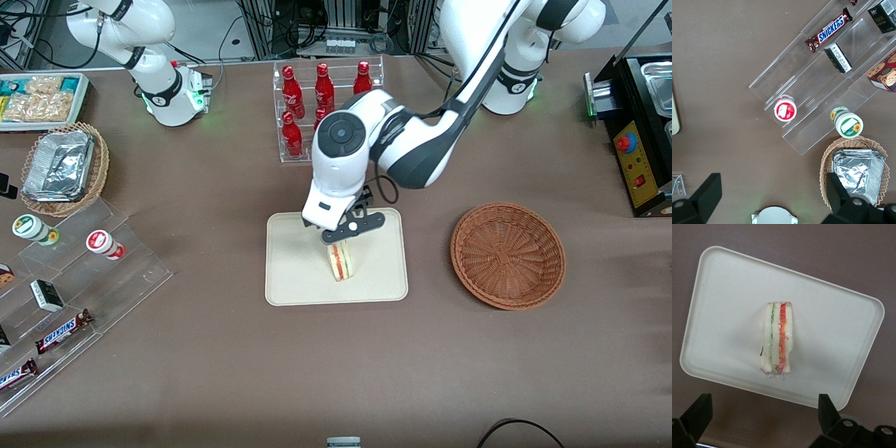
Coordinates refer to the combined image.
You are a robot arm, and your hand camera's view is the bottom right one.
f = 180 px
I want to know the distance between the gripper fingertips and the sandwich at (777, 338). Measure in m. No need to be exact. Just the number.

0.15

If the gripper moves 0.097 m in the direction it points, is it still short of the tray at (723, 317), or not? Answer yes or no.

Yes

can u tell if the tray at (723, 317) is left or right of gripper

left

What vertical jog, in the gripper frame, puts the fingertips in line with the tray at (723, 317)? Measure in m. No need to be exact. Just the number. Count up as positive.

0.06

